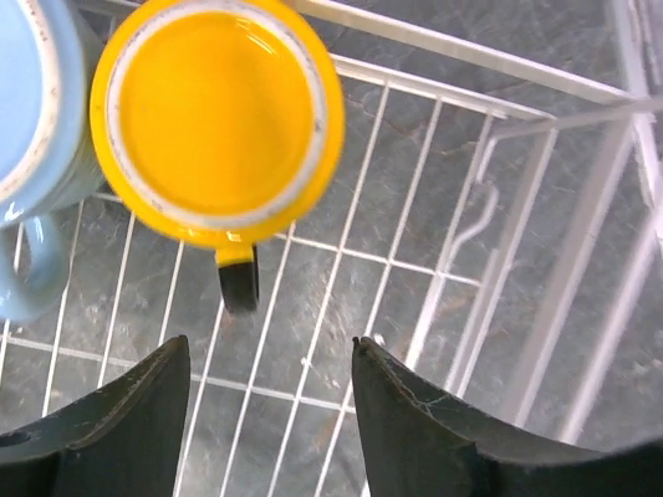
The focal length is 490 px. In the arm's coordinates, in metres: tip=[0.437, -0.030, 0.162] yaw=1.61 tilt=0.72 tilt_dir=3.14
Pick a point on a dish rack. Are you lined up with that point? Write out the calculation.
Dish rack: at (518, 129)
Going straight down, the gripper lands at: (262, 286)
Gap right in the picture ~ 0.152 m
Gap up in the picture ~ 0.093 m
Picture right, in the arm's axes = (cos(yaw), sin(yaw)) = (cos(1.61), sin(1.61)) = (-0.039, 0.999)
Picture up, in the arm's axes = (-sin(yaw), cos(yaw)) = (-0.999, -0.039)
Move = gap right * picture right + gap up * picture up = 0.152 * (-0.039, 0.999) + 0.093 * (-0.999, -0.039) = (-0.099, 0.148) m
Target = tip + move = (0.437, -0.030) + (-0.099, 0.148) = (0.338, 0.118) m
Length of the move = sqrt((-0.099)**2 + 0.148**2) = 0.178 m
Lined up (within 0.02 m)? 0.178 >= 0.02, so no
